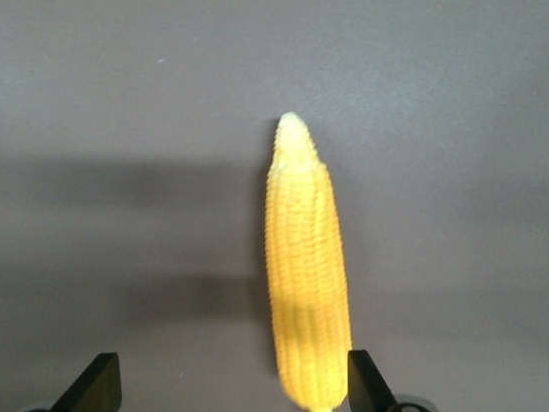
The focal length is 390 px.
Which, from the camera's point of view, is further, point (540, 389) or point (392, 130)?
point (540, 389)

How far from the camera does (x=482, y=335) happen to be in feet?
0.88

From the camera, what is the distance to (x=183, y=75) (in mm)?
232

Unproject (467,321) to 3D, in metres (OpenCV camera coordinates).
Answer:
(0.132, 0.079, 0.266)

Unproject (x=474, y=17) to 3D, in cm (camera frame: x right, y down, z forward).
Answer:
(11.8, -11.1, 23.4)

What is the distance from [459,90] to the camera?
0.24 m

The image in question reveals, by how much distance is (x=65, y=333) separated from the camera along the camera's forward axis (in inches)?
10.10

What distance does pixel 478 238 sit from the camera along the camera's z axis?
0.26 m

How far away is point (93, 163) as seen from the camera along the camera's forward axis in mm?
239

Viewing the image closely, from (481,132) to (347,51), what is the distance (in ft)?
0.32

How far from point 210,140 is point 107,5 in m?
0.10

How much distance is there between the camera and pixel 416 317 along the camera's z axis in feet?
0.87

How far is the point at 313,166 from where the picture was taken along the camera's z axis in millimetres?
213

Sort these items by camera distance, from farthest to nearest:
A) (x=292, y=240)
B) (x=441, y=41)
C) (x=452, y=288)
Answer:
(x=452, y=288), (x=441, y=41), (x=292, y=240)

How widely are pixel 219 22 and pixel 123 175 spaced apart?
109 millimetres

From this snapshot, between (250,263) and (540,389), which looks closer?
(250,263)

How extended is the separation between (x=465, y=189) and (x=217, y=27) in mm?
183

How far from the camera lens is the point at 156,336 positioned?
10.21 inches

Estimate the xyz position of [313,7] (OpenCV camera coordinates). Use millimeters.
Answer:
(23, -116, 229)

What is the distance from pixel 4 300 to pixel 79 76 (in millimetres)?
157

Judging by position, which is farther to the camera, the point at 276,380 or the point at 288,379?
the point at 276,380

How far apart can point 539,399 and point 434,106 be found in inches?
8.78

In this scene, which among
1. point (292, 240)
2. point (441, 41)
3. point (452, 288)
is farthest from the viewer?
point (452, 288)
